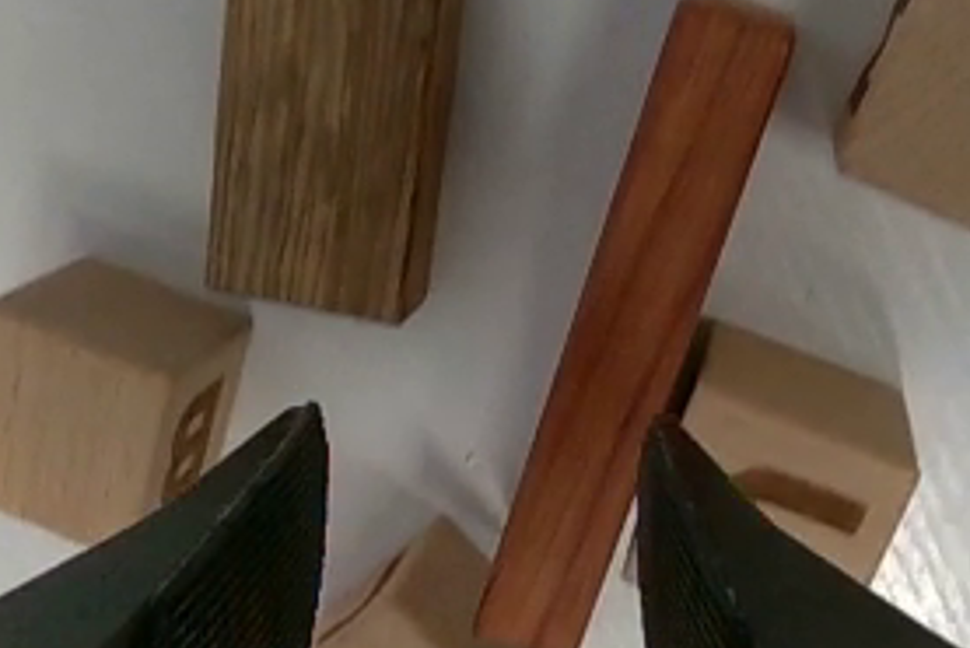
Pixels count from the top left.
viewer distance to the reddish plank seen at (x=726, y=47) ... 6 inches
the reddish plank seen at (x=726, y=47) size along longest axis ... 3 inches
